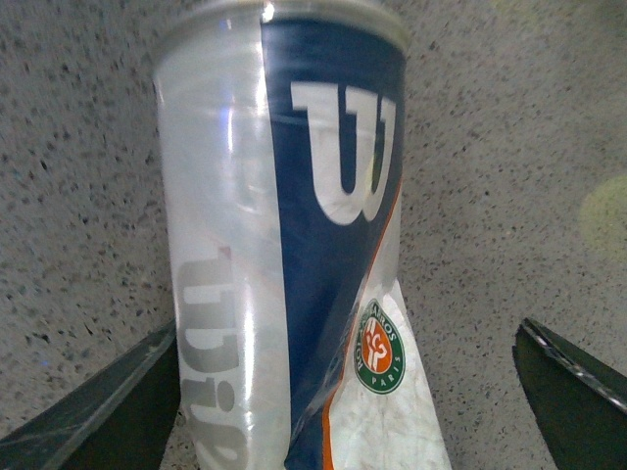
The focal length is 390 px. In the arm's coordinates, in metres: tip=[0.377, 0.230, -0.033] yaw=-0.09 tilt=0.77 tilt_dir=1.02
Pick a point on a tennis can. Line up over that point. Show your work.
Tennis can: pixel (295, 246)
Going straight down, the gripper lands at: (276, 316)
Error right in the picture ~ -0.023 m (measured in the arm's xy plane; from this camera angle, the point appears right of the landing spot)
Error up in the picture ~ 0.017 m
Picture right, in the arm's axes = (cos(yaw), sin(yaw)) = (cos(-0.09), sin(-0.09)) = (0.996, -0.090)
Picture up, in the arm's axes = (-sin(yaw), cos(yaw)) = (0.090, 0.996)
Move = error right * picture right + error up * picture up = -0.023 * (0.996, -0.090) + 0.017 * (0.090, 0.996) = (-0.021, 0.019) m
Target = tip + move = (0.377, 0.230) + (-0.021, 0.019) = (0.356, 0.249) m
Length of the move = sqrt((-0.021)**2 + 0.019**2) = 0.028 m
Lined up already (within 0.02 m)? 0.028 >= 0.02, so no
